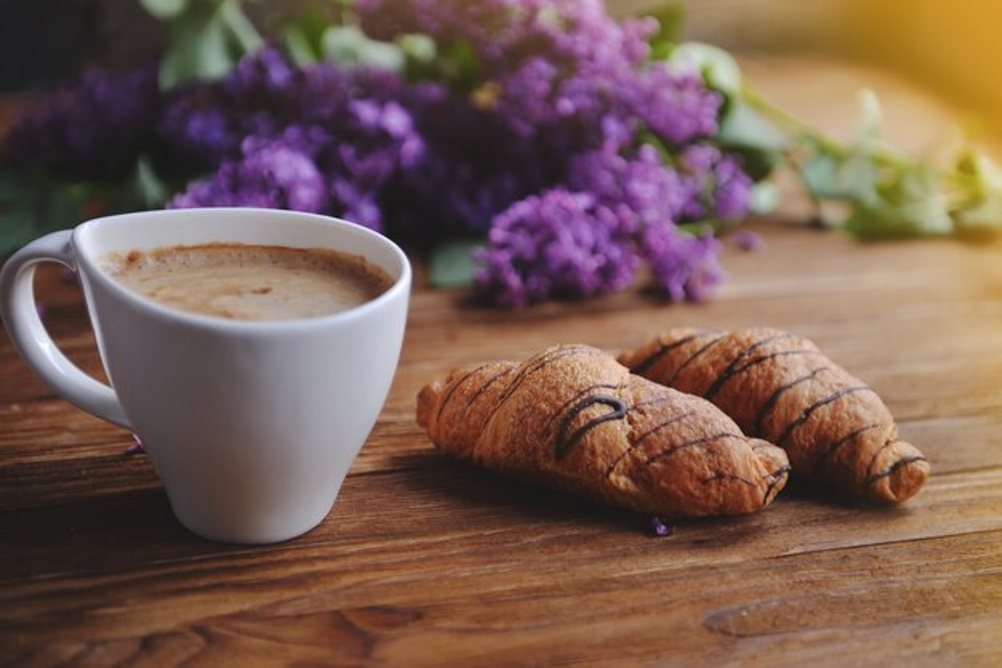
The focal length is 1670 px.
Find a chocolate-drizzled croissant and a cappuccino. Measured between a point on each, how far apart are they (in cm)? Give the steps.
Chocolate-drizzled croissant: pixel (601, 436), depth ≈ 46.9 cm
Cappuccino: pixel (248, 279), depth ≈ 46.1 cm
Offset in the image plane ≈ 10.7 cm
Depth offset = 46.9 − 46.1 = 0.8 cm
Total distance = √(offset in the image plane² + depth offset²) = √(10.7² + 0.8²) = 10.7 cm
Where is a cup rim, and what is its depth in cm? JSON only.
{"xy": [224, 322], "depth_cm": 41.7}
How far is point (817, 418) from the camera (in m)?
0.49
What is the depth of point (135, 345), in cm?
42.8
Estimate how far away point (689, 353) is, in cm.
51.0
